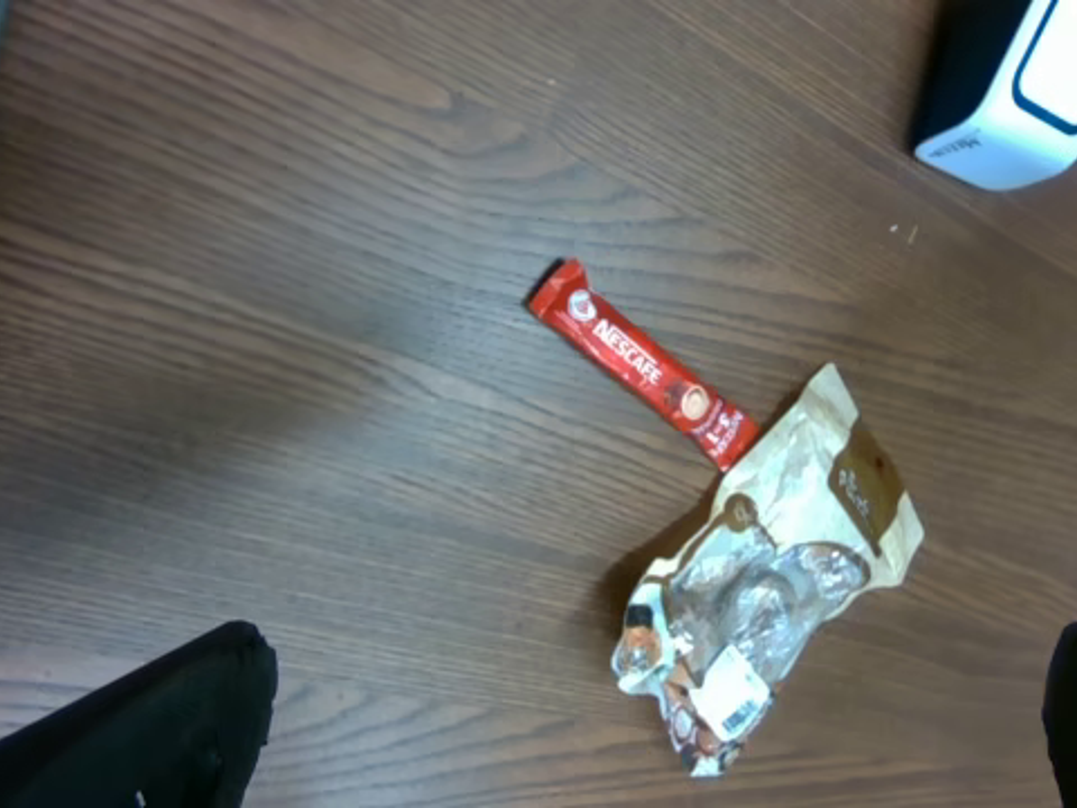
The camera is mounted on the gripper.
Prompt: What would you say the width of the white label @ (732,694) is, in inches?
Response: 1.5

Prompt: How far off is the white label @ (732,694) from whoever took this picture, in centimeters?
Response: 41.7

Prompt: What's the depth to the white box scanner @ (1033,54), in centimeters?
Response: 39.6

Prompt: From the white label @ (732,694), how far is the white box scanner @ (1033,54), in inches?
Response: 15.5

